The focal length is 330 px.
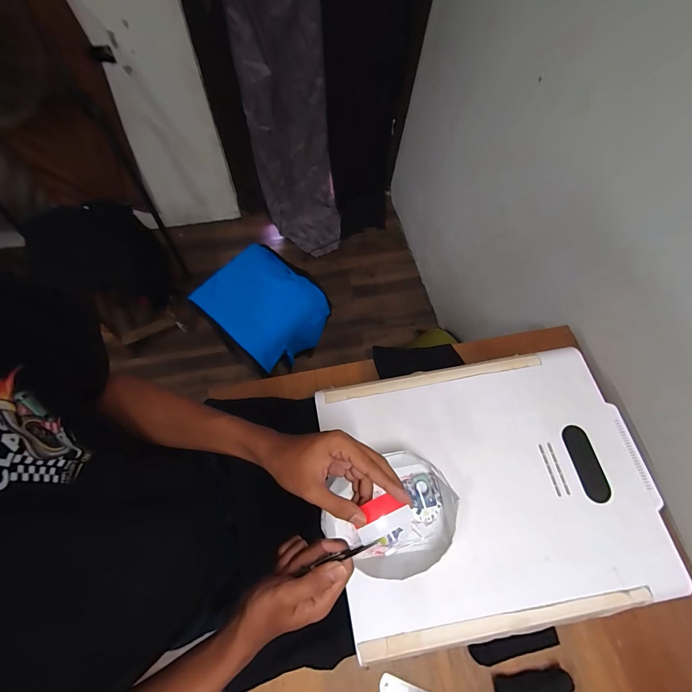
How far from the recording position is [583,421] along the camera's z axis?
58.4cm

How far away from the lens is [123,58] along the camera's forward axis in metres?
1.18

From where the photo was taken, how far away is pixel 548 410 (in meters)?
0.59

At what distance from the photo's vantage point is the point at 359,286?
1.87 m

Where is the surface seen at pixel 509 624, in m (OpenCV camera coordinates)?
(0.230, 0.396, 0.463)

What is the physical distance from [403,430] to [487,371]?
195 millimetres

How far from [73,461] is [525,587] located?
589 millimetres

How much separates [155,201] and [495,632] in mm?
2067

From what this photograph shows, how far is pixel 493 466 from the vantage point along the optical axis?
0.55m

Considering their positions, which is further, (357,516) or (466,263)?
(466,263)

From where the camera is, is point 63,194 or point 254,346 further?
point 63,194

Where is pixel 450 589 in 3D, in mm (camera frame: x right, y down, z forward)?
(152, 360, 479)

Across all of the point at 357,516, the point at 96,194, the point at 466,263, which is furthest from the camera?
the point at 466,263

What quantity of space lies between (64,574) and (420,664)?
0.62 m

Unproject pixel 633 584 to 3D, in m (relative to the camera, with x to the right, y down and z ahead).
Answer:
(0.417, 0.349, 0.486)

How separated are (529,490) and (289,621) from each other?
41.8 centimetres

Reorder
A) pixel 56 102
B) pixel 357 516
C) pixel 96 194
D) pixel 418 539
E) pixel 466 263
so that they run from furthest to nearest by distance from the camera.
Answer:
1. pixel 466 263
2. pixel 96 194
3. pixel 56 102
4. pixel 418 539
5. pixel 357 516

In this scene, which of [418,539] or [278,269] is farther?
[278,269]

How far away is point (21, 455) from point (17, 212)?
5.764ft

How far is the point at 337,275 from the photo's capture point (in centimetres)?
188.4

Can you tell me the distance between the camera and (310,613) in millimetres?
318

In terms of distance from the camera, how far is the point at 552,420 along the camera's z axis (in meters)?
0.58

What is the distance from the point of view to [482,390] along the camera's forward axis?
60.0 cm
